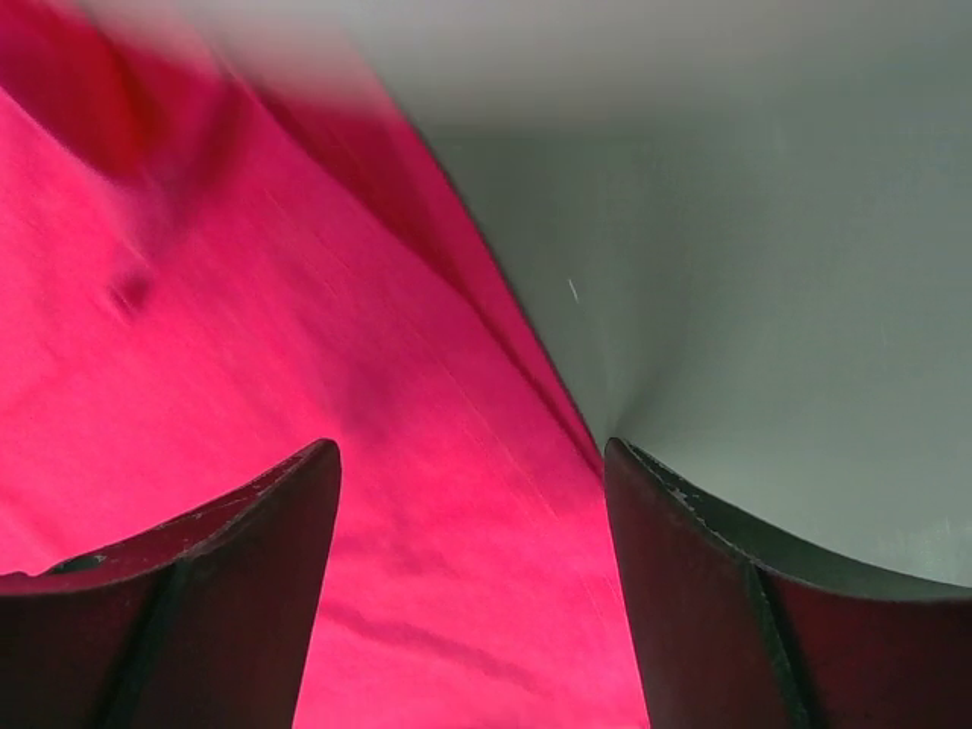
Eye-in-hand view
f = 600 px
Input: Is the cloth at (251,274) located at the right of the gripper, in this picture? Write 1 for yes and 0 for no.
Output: 0
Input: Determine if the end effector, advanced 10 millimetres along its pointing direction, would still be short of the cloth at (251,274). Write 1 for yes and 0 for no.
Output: 1
